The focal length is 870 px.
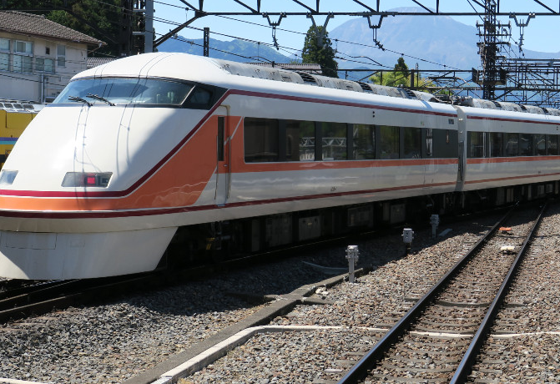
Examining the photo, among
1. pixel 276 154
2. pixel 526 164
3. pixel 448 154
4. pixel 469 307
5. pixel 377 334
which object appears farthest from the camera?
pixel 526 164

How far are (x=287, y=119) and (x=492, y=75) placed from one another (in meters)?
26.1

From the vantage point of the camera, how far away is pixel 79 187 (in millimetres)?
10964

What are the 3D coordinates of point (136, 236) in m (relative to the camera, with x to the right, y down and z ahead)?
(-1.87, 0.58, 11.43)

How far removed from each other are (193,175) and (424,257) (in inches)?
237

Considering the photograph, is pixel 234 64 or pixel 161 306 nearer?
pixel 161 306

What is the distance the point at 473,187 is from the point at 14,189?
15883 millimetres

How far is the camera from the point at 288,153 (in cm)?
1479

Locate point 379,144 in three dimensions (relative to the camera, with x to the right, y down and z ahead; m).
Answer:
(2.10, -1.02, 18.21)

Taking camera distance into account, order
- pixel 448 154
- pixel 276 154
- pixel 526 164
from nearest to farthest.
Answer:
pixel 276 154
pixel 448 154
pixel 526 164

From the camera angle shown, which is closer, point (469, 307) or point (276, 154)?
point (469, 307)

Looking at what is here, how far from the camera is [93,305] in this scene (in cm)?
1112

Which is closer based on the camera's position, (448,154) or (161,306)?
(161,306)

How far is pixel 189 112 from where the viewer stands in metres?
12.2

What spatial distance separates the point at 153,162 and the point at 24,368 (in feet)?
12.1

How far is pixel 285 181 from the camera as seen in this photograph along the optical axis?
1469cm

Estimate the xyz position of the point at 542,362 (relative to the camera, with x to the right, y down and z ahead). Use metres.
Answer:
(2.69, 1.75, 8.85)

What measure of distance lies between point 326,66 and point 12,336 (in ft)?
197

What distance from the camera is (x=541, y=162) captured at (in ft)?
96.3

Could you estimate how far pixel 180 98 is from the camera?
12224mm

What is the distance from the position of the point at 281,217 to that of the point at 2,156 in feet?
65.4

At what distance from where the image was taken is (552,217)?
25.7 meters

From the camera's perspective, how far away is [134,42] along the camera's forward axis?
2108 centimetres
